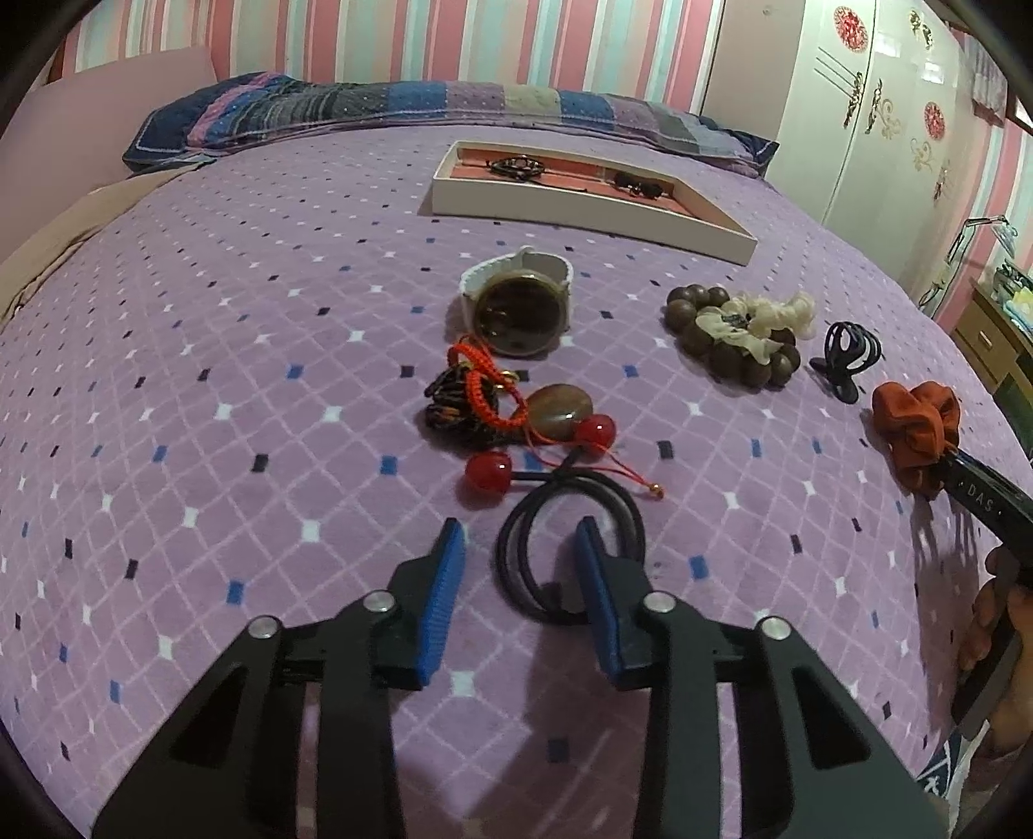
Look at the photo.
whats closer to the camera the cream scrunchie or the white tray the cream scrunchie
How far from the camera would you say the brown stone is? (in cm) about 15.1 cm
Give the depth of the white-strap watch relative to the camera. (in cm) about 17.3 cm
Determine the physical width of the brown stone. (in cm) about 2.6 cm
